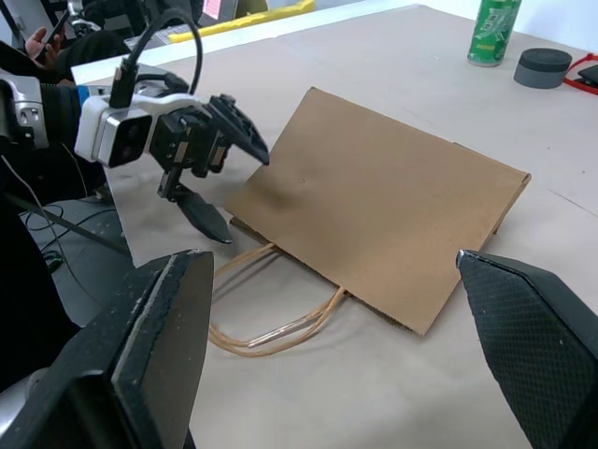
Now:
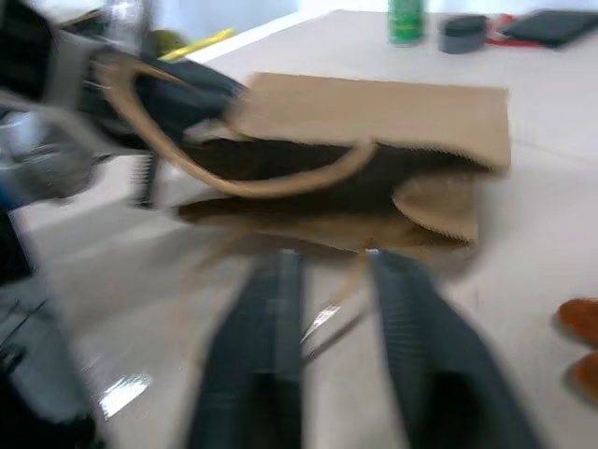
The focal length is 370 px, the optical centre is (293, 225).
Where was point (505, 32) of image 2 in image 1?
[583, 74]
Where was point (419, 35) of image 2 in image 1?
[500, 56]
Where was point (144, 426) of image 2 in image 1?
hidden
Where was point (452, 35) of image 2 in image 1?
[531, 67]
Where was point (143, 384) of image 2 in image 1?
hidden
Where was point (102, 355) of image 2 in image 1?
hidden
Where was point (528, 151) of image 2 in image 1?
[567, 208]
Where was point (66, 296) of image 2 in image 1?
[138, 237]
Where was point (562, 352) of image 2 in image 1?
hidden
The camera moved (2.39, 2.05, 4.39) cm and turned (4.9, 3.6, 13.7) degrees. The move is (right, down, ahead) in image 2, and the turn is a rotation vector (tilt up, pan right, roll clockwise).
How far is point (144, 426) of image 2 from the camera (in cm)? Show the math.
In image 1: hidden, so can't triangulate
Depth by eye ≈ 20.3 cm
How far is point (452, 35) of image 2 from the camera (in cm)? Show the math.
In image 1: (531, 67)
Lens distortion: small
Without the rotation = (531, 67) rotated by (-4.9, -3.6, -13.7) degrees = (455, 62)
Shift in y = 62 - 35 = 27 px
Pixels from centre = 62 - 225 = -163 px
Depth = (focal length * move down - pixels from centre * move ahead) / shift = (370 * 2.05 - (-163) * 4.39) / 27 = (758.5 - (-715.57)) / 27 = 1474.07 / 27 = 54.6 cm
